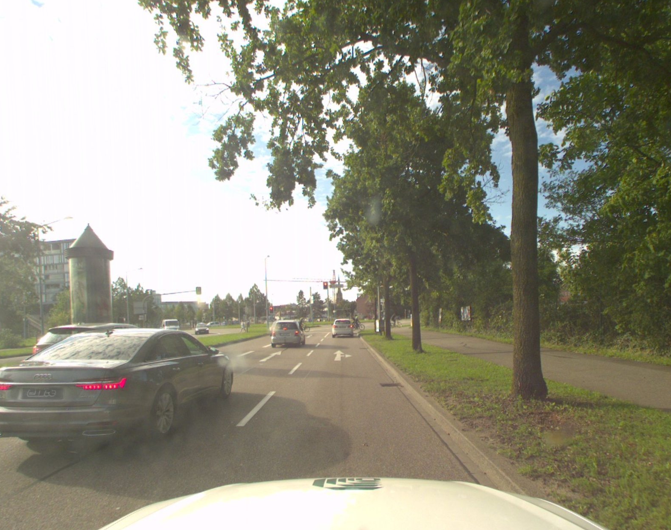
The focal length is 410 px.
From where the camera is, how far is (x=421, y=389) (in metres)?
8.02

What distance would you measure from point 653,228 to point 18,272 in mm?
35693

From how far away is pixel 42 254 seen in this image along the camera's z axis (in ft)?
94.9

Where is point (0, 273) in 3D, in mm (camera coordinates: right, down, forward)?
(-22763, 715, 28592)

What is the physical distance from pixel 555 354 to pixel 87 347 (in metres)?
13.0

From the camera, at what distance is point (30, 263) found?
1138 inches

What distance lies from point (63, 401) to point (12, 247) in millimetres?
29456

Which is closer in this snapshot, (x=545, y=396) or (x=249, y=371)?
(x=545, y=396)

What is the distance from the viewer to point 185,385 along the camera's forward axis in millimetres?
5986

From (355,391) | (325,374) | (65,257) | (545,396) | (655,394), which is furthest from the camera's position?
(65,257)

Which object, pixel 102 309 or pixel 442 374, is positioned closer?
pixel 442 374

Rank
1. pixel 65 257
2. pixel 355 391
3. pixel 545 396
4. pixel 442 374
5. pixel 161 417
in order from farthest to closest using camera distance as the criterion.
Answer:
1. pixel 65 257
2. pixel 442 374
3. pixel 355 391
4. pixel 545 396
5. pixel 161 417

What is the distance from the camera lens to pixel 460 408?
5.94 metres

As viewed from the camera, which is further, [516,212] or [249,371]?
[249,371]

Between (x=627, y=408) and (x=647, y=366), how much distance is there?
189 inches

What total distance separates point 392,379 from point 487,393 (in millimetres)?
3814

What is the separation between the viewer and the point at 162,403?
5.36 m

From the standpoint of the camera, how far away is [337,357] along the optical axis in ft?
55.4

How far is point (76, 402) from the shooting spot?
4115 millimetres

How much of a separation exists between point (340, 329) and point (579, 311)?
2169 centimetres

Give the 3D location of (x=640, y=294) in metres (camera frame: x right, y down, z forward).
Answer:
(7.95, 0.80, 10.70)

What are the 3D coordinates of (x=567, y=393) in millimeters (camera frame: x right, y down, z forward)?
(4024, 2220, 6919)

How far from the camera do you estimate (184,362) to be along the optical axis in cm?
615
